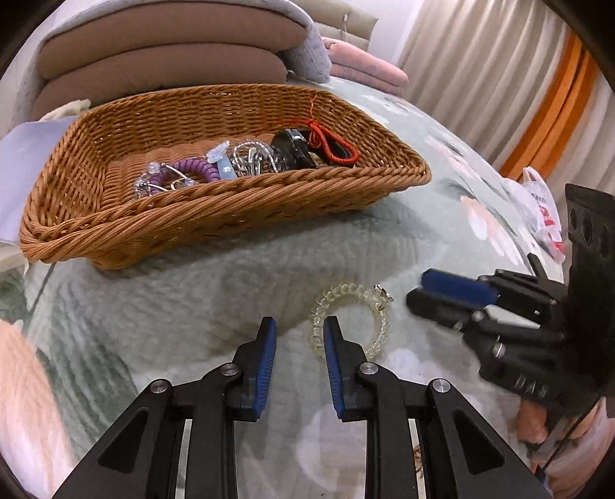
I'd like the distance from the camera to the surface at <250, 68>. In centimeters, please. 38.8 centimetres.
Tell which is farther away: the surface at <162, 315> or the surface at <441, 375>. The surface at <441, 375>.
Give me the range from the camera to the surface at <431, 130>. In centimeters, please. 69.9 centimetres.
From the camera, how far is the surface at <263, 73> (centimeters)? 41.0 centimetres.
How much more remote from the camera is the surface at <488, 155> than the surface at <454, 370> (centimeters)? 104.7 centimetres.
